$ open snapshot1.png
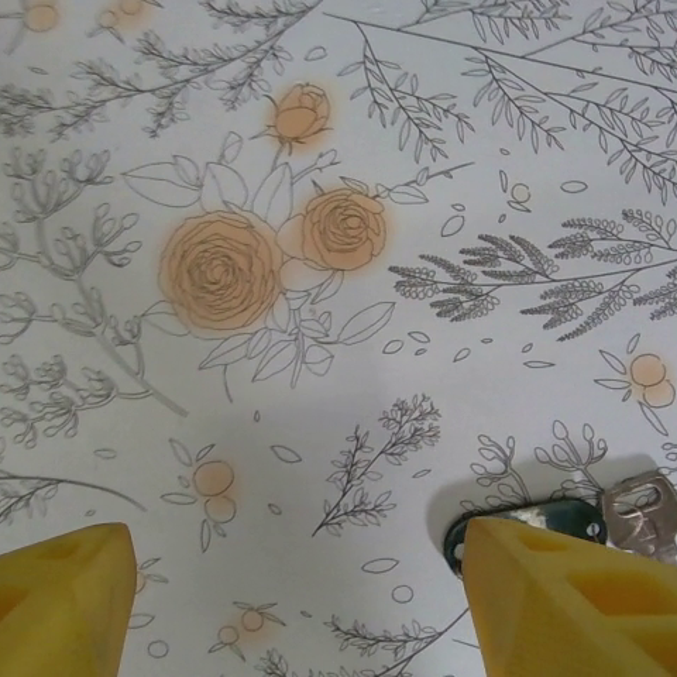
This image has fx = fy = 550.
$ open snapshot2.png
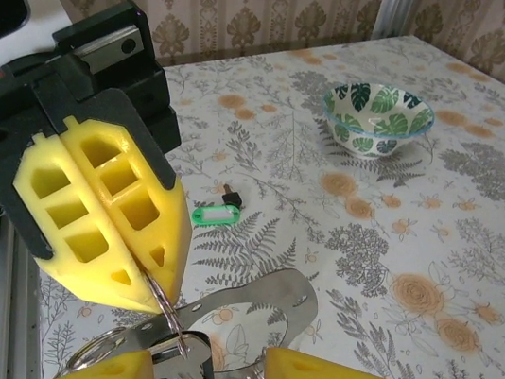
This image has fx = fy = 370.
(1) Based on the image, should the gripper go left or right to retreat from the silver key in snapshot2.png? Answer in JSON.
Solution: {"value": "right"}
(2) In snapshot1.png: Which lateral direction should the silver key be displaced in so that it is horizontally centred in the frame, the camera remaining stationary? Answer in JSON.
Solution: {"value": "left"}
